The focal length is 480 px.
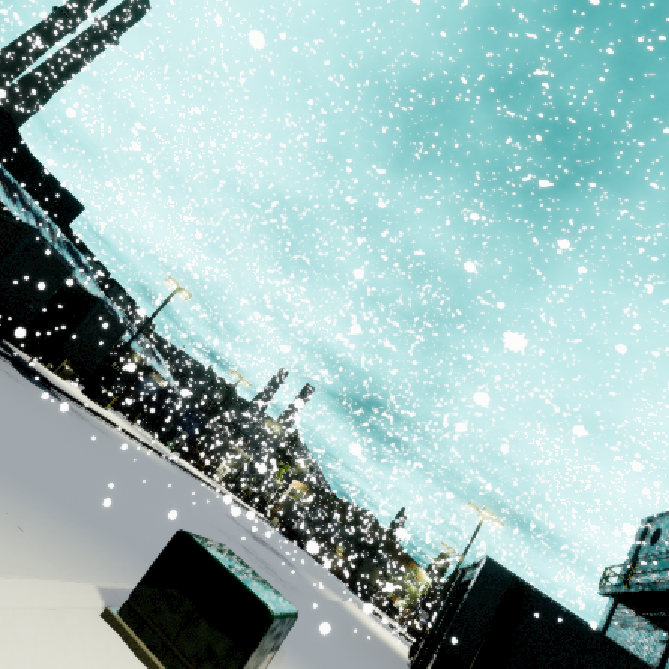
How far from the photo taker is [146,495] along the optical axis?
14666 millimetres

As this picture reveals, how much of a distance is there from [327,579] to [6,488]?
44.1m

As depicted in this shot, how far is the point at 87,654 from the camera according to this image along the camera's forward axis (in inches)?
150

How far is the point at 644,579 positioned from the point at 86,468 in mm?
30329

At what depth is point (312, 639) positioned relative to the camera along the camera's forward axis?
38.4 feet

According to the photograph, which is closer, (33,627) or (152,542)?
(33,627)

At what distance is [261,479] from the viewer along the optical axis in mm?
67067

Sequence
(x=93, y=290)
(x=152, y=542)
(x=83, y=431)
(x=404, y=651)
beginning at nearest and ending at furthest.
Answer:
(x=152, y=542), (x=83, y=431), (x=404, y=651), (x=93, y=290)

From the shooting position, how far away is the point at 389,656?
2089 cm

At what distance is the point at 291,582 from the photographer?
22.1 meters

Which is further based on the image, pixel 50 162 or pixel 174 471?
pixel 174 471

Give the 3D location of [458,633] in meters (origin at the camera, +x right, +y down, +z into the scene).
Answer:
(3.90, 9.80, 16.62)

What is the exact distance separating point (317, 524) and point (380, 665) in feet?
205

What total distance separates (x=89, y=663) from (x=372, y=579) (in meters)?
60.6

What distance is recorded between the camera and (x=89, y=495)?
9.58 meters

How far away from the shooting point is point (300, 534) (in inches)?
2677

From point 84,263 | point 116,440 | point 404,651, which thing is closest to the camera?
point 116,440

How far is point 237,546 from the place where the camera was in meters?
19.7

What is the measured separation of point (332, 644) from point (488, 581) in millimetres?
6635

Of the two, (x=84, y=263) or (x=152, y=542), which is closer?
(x=152, y=542)

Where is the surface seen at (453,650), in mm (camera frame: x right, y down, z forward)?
(3707, 10215, 16420)

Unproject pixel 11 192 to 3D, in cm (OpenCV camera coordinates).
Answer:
(-1942, -848, 2639)

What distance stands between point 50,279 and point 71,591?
53.7 feet
